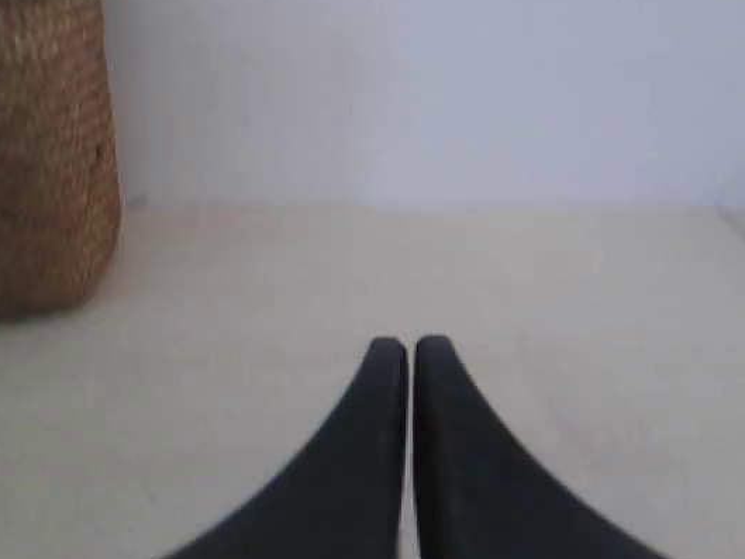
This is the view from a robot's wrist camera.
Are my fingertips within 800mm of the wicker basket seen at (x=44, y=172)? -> Yep
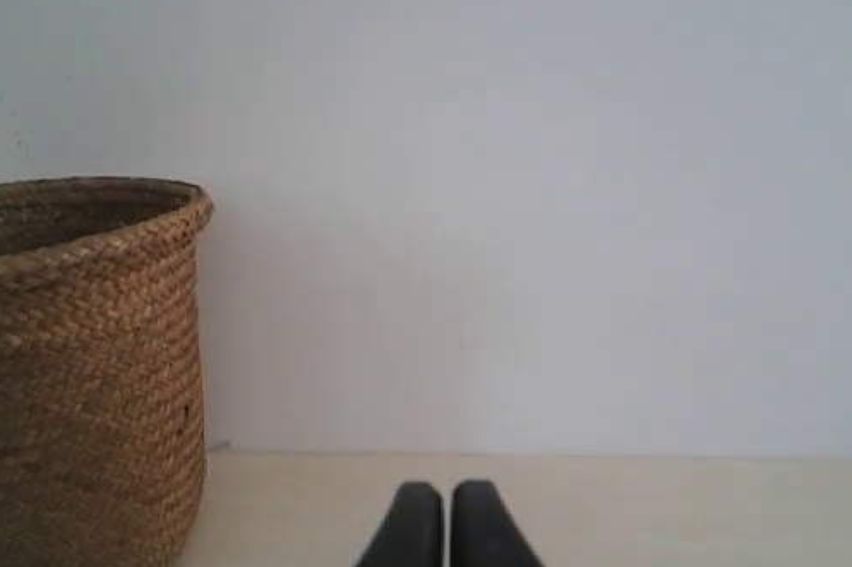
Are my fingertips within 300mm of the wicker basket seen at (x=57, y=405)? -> Nope
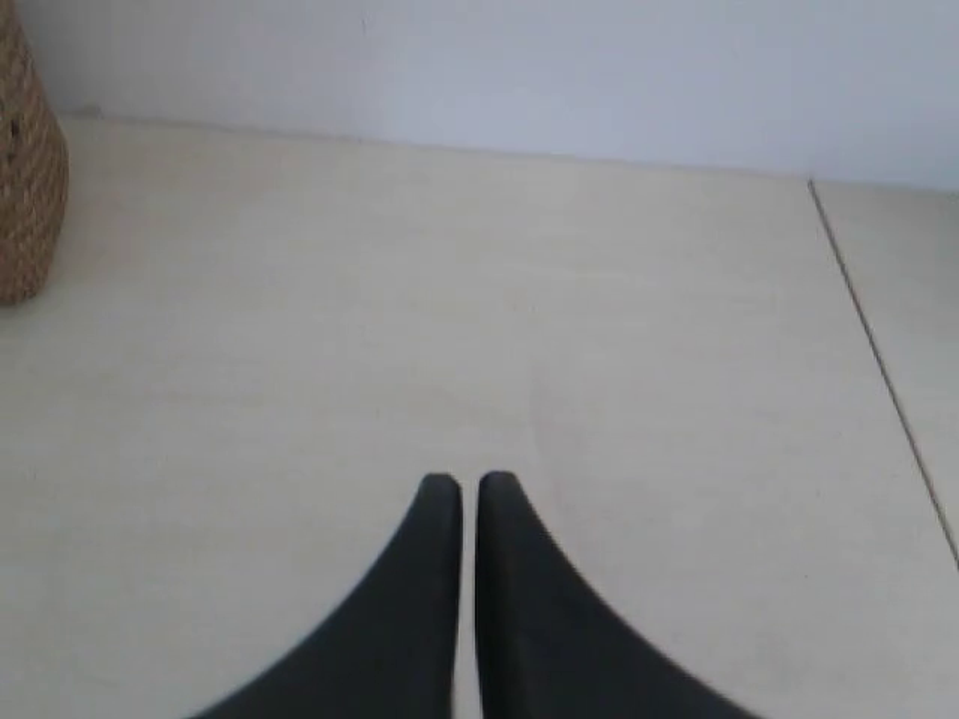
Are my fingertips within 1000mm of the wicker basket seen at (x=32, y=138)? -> Yep
